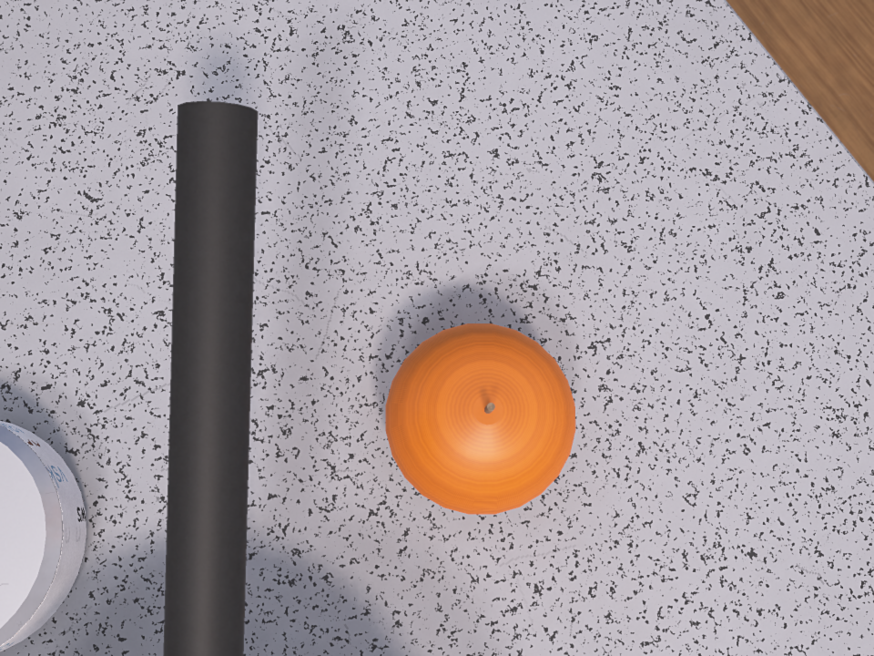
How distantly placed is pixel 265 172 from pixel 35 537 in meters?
0.158

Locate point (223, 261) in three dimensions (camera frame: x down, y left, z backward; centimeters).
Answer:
(-1.8, 5.7, -26.2)

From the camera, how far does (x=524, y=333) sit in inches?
14.99

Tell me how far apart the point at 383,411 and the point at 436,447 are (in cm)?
6.1

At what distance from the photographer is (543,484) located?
328 millimetres

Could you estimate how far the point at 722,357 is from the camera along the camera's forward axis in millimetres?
382

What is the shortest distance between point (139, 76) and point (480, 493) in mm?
216

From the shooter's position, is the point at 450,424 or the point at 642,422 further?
the point at 642,422

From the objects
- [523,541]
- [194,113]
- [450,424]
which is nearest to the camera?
[194,113]

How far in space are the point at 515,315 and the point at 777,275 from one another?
0.347 feet

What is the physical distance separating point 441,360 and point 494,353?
0.018 metres

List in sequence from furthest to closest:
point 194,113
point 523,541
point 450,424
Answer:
point 523,541 → point 450,424 → point 194,113

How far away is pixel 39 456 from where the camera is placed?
1.105ft

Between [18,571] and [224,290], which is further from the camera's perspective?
[18,571]

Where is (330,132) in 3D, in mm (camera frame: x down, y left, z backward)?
(-78, 42, -392)

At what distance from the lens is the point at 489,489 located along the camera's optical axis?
319 millimetres

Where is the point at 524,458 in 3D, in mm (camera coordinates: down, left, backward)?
(42, -28, -316)

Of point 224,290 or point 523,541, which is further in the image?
point 523,541

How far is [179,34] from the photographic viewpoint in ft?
1.302

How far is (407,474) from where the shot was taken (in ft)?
1.085

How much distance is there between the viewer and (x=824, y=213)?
39.5 centimetres

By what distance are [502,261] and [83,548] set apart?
0.188 meters

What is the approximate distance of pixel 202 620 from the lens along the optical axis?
261mm
